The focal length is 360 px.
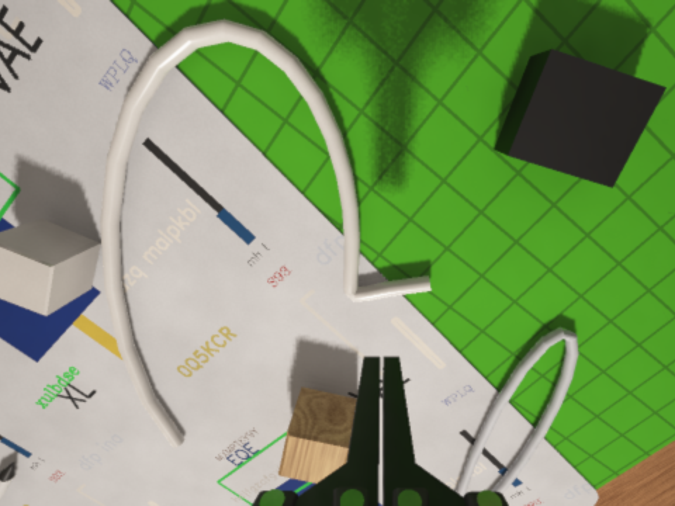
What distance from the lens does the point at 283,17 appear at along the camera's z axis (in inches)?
4.94

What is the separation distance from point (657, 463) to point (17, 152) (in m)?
2.021

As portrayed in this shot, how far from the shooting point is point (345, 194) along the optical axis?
13.8 centimetres

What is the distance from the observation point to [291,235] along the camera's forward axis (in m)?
0.154

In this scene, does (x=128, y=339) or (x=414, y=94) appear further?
(x=128, y=339)

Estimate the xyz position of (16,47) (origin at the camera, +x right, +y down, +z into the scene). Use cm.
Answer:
(-11.1, -7.2, 14.2)

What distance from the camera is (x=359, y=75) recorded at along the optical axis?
12.8 centimetres

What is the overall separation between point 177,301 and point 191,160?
0.065 m

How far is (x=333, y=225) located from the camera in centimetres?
15.1

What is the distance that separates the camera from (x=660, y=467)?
1.311 m

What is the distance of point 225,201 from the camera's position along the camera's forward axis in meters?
0.153

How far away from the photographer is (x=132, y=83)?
141 mm

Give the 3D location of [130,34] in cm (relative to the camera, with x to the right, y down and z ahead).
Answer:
(-7.0, -7.5, 13.5)

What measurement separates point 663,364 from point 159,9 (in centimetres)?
25.3

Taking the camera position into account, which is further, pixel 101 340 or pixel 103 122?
pixel 101 340

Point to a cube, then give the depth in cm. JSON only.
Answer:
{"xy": [317, 436], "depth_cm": 15.9}

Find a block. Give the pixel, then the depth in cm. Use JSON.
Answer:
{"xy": [577, 117], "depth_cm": 10.6}

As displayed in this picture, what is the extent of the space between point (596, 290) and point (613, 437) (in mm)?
91

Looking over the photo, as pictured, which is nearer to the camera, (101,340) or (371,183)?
(371,183)
